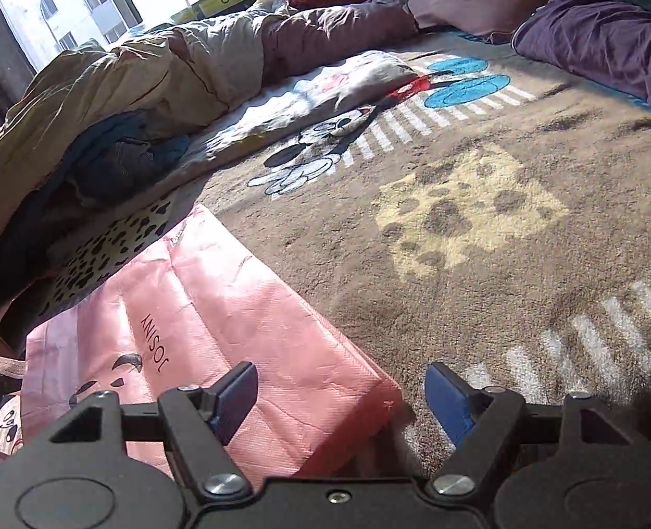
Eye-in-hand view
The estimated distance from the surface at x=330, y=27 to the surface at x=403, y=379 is 91.5 cm.
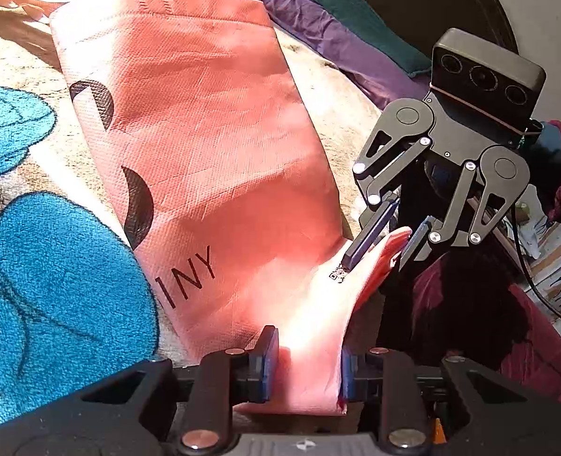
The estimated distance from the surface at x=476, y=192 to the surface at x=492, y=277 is 21.2 cm.
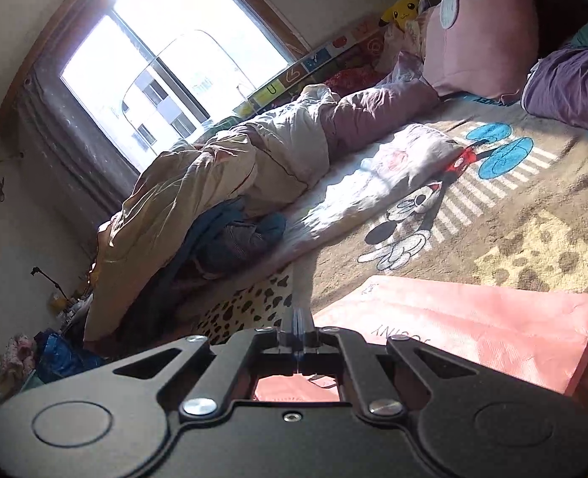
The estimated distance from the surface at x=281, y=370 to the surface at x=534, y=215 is 39.6 cm.
